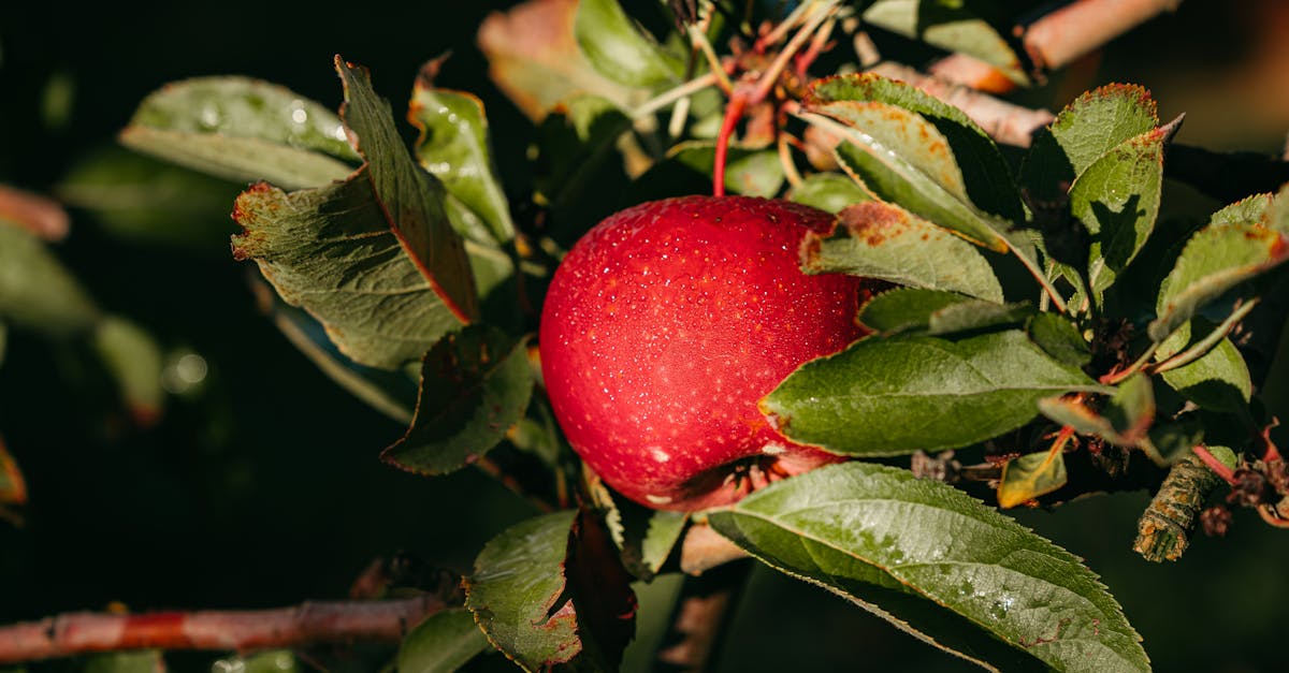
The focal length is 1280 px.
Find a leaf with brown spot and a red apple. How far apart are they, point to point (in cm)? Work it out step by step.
Leaf with brown spot: at (365, 244), depth ≈ 27.7 cm
Red apple: at (690, 346), depth ≈ 27.2 cm
Gap in the image plane ≈ 7.4 cm
Depth gap = 27.7 - 27.2 = 0.5 cm
Distance = √(gap in the image plane² + depth gap²) = √(7.4² + 0.5²) = 7.4 cm
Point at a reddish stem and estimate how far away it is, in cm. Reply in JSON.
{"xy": [724, 136], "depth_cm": 31.3}
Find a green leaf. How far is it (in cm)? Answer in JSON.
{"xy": [917, 392], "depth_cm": 24.7}
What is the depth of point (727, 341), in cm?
27.1
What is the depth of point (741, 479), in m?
0.301
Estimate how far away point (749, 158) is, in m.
0.335
